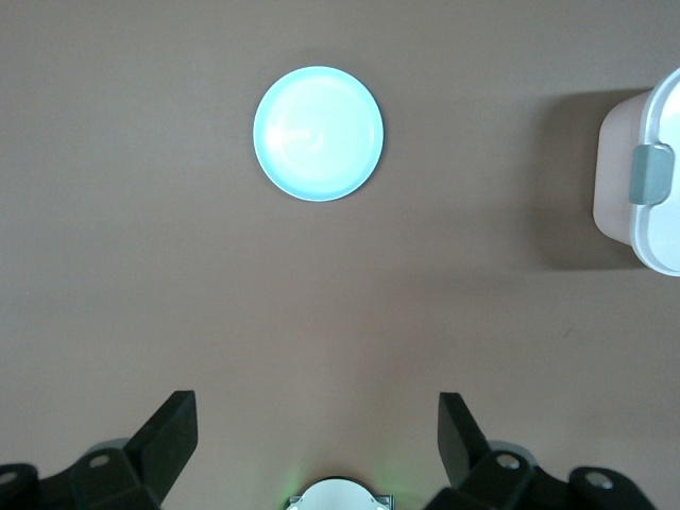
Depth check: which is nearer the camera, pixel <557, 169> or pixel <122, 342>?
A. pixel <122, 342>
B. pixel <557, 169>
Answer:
B
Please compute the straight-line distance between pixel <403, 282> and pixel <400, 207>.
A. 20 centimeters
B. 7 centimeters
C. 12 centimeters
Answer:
C
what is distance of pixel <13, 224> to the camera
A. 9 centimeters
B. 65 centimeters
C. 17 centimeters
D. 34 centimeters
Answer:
B
